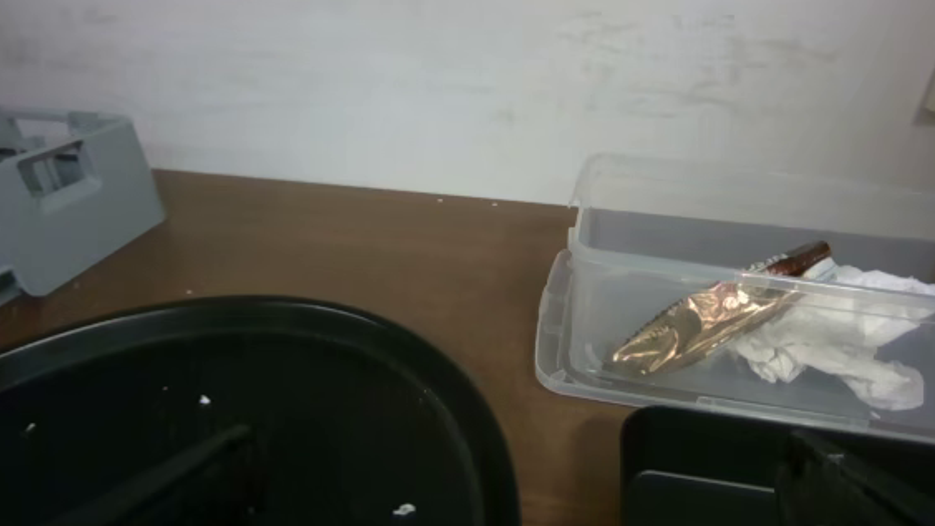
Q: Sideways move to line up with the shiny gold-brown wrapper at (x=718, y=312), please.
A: 131 millimetres right
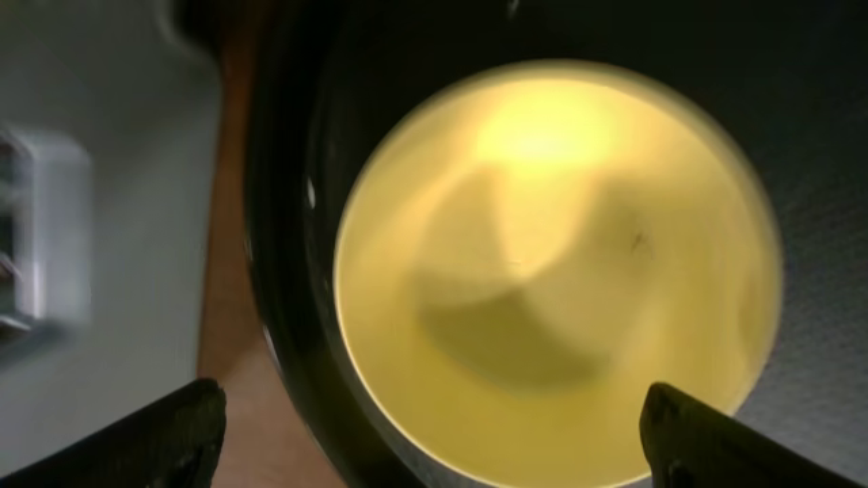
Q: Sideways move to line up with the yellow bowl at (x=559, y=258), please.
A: 49 millimetres right
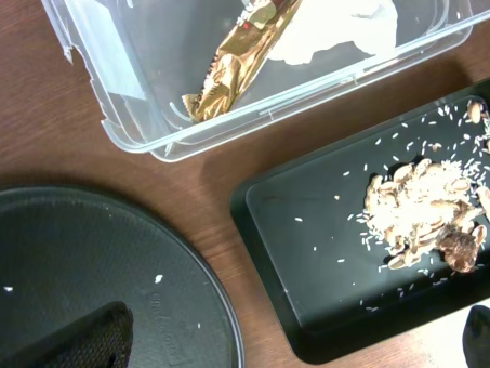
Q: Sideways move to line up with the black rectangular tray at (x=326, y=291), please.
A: 30 millimetres right
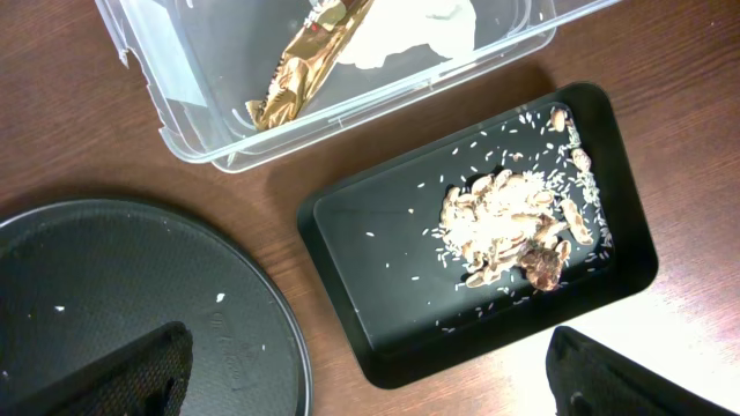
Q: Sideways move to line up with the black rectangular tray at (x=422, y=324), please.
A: 52 millimetres right
